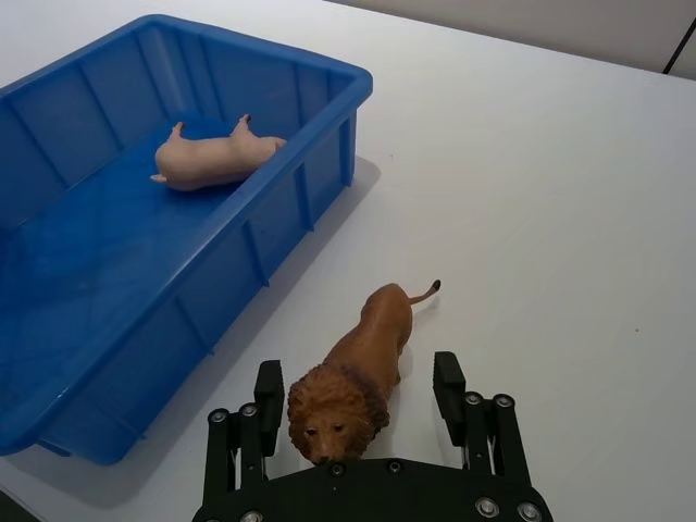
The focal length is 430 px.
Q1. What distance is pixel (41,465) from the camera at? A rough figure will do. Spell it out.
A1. eighteen centimetres

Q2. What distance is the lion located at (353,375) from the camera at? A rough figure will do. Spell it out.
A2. fourteen centimetres

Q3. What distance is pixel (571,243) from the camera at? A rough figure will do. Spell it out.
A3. twenty-six centimetres

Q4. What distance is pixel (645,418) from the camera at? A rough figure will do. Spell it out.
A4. nineteen centimetres

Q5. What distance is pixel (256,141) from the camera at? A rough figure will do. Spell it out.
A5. twenty-eight centimetres

